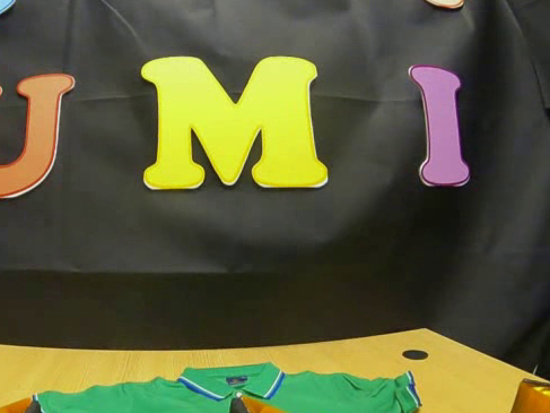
> Can you estimate how far point column 40, row 213 is from point column 226, row 154 (cm)?
37.2 cm
> Which is nearer to us in this shot, point column 387, row 79 or point column 182, row 325?
Point column 182, row 325
> Taking 200 cm as the threshold, is point column 373, row 23 beyond it from the camera? Reply YES or NO.
NO
> Point column 226, row 154 vs point column 392, row 165: is the first one nearer the camera? Reply YES or NO.
YES
> Estimate the distance that separates point column 131, row 118 and point column 392, row 165. In cm, please.
55.5 cm
> What's the camera depth reading for point column 40, row 213 (cm)?
55.7 cm
